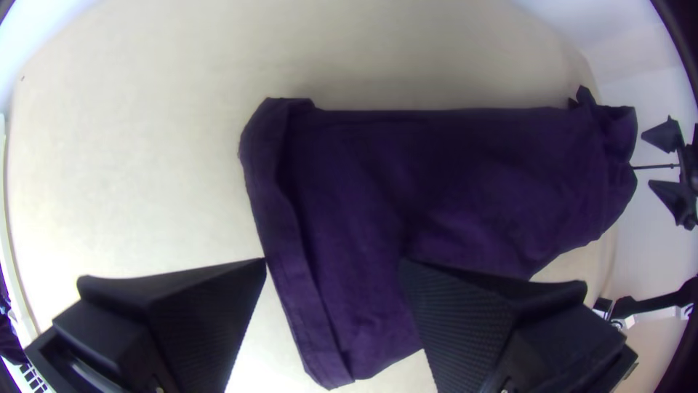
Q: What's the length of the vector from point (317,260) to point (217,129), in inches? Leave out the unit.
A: 3.8
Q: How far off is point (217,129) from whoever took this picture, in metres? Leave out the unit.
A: 0.137
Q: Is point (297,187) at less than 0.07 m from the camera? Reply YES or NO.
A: NO
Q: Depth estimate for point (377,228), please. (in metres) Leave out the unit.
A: 0.127
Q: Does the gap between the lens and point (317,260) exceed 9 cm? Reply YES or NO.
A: YES
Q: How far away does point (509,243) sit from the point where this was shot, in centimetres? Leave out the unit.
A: 15.3
